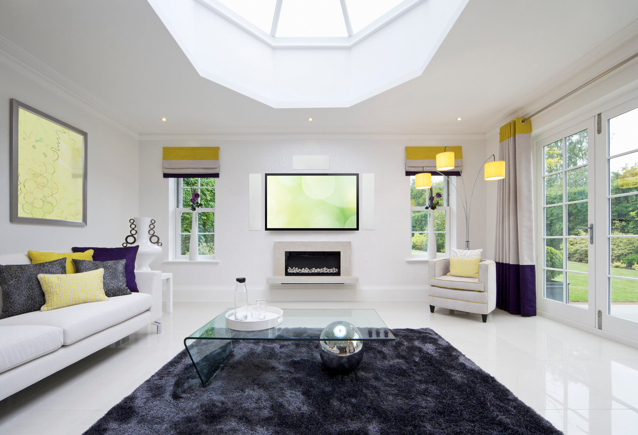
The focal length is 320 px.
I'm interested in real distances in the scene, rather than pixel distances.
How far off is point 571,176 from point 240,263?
4.27 meters

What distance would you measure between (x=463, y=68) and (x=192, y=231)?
4062 millimetres

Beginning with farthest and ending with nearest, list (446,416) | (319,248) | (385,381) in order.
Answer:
1. (319,248)
2. (385,381)
3. (446,416)

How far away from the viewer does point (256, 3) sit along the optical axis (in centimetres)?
334

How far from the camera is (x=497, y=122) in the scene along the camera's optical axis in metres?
4.39

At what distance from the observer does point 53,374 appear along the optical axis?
7.53 feet

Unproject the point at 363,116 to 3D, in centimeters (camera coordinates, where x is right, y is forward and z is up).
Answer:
(60, 427, 135)

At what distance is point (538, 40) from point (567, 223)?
198 cm

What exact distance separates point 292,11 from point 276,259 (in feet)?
10.3

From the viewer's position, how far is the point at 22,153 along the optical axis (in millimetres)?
2836

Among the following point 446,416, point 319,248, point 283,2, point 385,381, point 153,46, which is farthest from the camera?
point 319,248

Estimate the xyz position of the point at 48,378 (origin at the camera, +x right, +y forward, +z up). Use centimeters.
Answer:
(-187, 221, -111)

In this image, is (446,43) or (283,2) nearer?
(446,43)

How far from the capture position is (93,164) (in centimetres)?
381

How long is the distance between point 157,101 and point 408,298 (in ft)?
13.9

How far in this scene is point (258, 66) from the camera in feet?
12.1

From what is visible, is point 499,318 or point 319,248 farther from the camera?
point 319,248

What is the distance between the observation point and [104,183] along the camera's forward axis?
4.02m

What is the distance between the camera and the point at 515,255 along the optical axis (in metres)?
3.90

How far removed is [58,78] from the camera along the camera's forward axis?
3.16 meters

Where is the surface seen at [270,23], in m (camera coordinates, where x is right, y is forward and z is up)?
(-0.53, 3.53, 2.14)

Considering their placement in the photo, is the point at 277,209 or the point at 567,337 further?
the point at 277,209

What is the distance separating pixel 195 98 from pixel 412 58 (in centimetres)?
242
